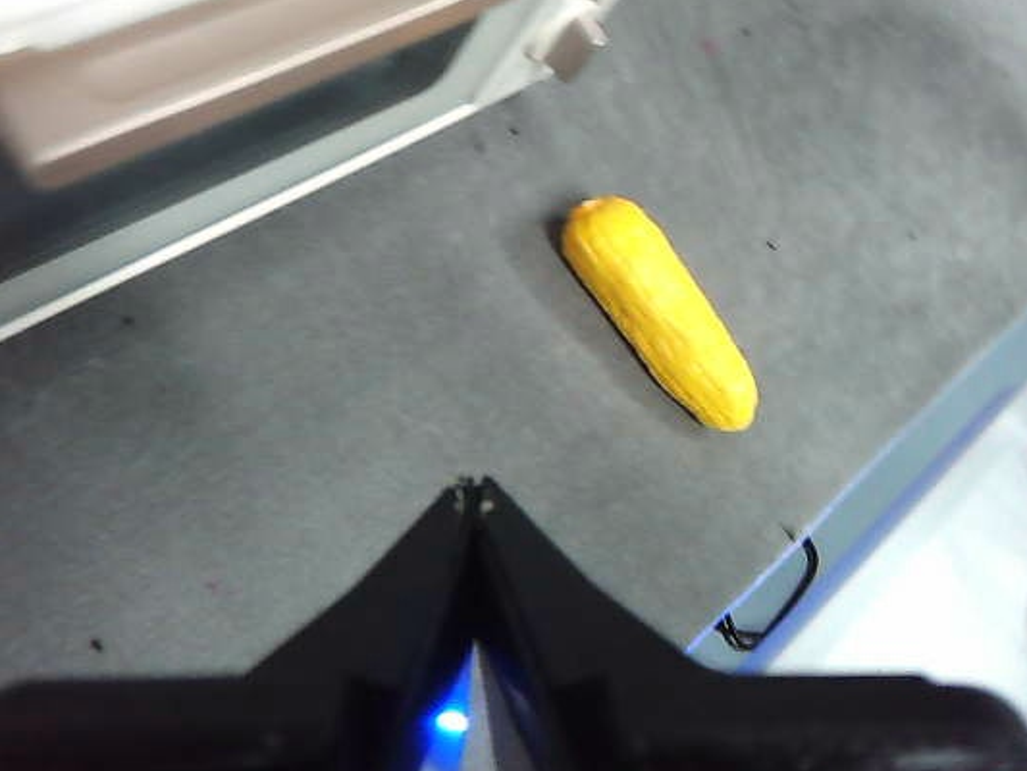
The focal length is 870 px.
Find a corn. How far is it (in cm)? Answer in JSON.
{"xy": [658, 313], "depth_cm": 41.6}
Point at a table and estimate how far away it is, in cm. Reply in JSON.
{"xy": [324, 386], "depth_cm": 37.6}
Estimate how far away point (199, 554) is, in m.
0.336
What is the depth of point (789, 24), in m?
0.569
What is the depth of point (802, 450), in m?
0.457
